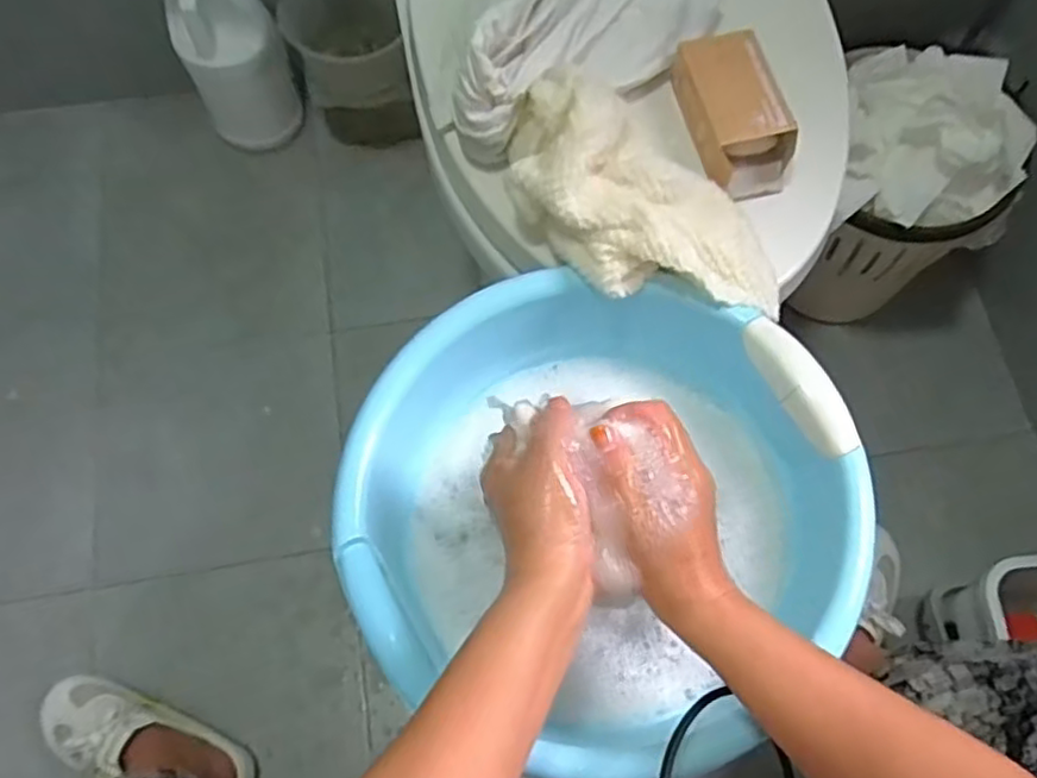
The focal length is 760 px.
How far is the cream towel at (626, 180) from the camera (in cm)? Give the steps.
Opposite edges: (528, 92), (777, 318)
Actual size ≈ 23.7 cm
Size in pixels = sqrt((777 - 528)^2 + (318 - 92)^2) = 336 px
Depth = focal length * actual size / size in pixels = 760 * 23.7 / 336 = 53.6 cm
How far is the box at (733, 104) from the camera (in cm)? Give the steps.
Opposite edges: (705, 36), (768, 194)
Actual size ≈ 13.2 cm
Size in pixels = sqrt((768 - 705)^2 + (194 - 36)^2) = 170 px
Depth = focal length * actual size / size in pixels = 760 * 13.2 / 170 = 59.0 cm
